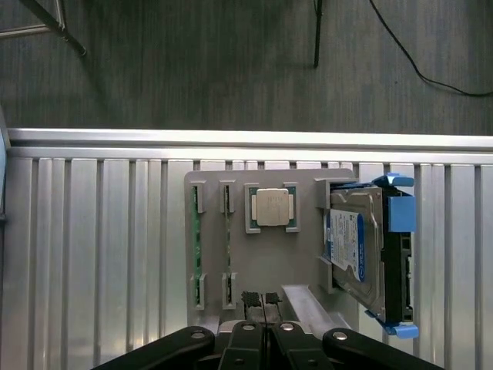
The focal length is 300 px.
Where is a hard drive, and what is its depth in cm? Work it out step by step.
Pixel: (368, 250)
Opposite edges: (368, 310), (369, 186)
Size in pixels = √((369 - 368)² + (310 - 186)²) = 124 px
Real size ≈ 10.1 cm
Depth = focal length · real size / size in pixels = 300 · 10.1 / 124 = 24.4 cm
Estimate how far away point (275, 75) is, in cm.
123.7
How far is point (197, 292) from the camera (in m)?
0.347
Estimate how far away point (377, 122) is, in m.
1.251
